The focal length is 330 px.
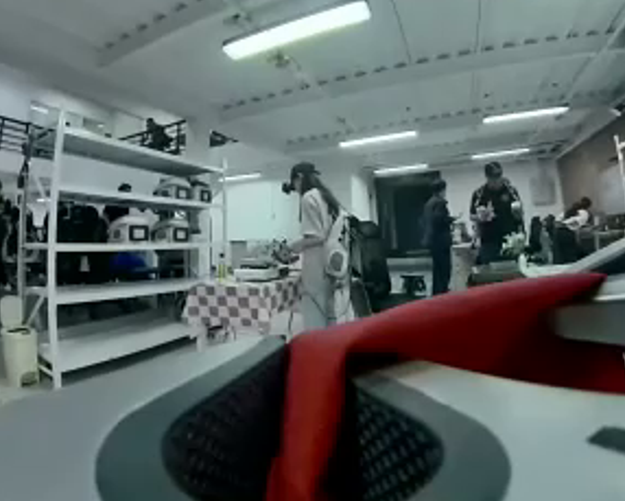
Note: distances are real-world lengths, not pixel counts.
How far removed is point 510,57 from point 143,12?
3804 mm

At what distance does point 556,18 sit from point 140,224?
4.510 metres

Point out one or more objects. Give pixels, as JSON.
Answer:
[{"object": "cloth", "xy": [326, 447]}]

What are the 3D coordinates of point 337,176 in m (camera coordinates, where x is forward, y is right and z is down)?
(5.208, 0.411, -1.179)

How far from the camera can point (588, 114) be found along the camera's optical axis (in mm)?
4218

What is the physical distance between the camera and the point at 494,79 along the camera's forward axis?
3.724 metres

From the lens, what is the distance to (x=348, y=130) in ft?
16.458

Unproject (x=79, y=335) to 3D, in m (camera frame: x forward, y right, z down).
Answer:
(2.542, -1.983, 0.822)

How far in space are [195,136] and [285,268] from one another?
256.0 centimetres

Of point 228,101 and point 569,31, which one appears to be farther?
point 228,101

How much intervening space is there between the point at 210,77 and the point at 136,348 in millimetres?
2978

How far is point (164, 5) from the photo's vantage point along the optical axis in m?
2.039

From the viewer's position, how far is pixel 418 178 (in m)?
5.507

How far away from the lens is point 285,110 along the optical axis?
4.282m

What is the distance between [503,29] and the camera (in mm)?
2643

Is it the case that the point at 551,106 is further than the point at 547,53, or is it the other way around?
the point at 551,106

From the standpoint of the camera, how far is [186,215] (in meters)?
3.802

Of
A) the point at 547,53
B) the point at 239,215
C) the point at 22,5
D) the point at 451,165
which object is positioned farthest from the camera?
the point at 239,215
